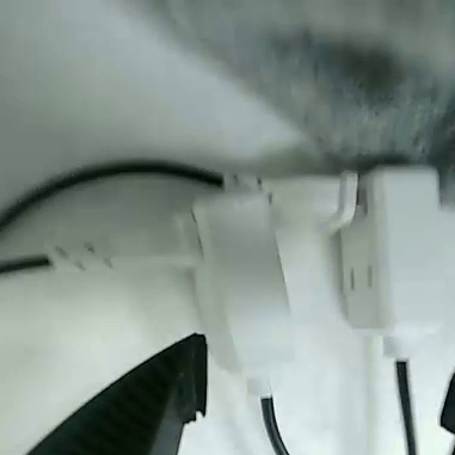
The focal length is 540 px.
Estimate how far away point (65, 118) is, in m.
0.169
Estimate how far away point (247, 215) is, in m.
0.165
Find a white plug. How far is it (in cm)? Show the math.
Location: (392, 244)
Edges: (388, 167), (394, 357)
Size in pixels = √((394 − 388)² + (357 − 167)²) = 190 px
Real size ≈ 6.3 cm
Depth = focal length × real size ÷ size in pixels = 540 × 6.3 ÷ 190 = 17.9 cm
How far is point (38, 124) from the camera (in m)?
0.166
